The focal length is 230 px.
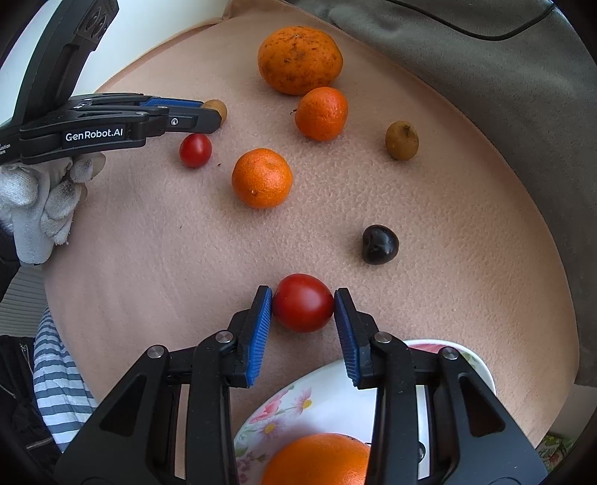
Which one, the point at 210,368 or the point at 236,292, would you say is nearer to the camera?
the point at 210,368

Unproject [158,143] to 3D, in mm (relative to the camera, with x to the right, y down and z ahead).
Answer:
(-123, -80, 160)

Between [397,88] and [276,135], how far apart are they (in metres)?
0.135

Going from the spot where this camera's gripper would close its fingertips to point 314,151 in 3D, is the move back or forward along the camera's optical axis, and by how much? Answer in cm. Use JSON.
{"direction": "forward", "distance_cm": 3.0}

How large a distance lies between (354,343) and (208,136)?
177mm

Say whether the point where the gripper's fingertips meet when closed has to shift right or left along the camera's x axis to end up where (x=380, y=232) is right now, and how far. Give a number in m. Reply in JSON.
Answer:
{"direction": "right", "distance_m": 0.045}

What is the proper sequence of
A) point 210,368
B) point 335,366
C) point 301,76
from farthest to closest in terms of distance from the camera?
point 301,76, point 335,366, point 210,368

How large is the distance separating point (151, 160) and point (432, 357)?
224 mm

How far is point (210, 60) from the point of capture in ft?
0.630

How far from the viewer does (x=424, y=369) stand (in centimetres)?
6.3

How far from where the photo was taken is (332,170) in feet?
0.510

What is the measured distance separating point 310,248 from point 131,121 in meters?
0.126

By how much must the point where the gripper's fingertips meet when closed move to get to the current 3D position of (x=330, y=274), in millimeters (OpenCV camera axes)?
(17, -13, 8)

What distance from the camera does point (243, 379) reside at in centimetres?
6.5

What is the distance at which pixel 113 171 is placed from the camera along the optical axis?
0.500 feet

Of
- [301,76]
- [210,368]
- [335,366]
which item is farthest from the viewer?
[301,76]

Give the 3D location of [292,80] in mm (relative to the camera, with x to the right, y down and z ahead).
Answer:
(-6, -123, 153)

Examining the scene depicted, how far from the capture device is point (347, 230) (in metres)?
0.145

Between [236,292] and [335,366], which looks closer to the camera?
[335,366]

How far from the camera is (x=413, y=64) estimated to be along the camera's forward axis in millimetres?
157

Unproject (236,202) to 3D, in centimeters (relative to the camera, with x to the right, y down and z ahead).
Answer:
(-4.3, -2.3, 14.9)

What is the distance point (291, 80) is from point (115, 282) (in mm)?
206

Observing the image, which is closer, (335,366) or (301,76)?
(335,366)

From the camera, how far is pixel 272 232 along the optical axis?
0.471 feet

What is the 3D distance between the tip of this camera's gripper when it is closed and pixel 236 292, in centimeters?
4.0

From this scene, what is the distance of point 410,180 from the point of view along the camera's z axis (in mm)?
155
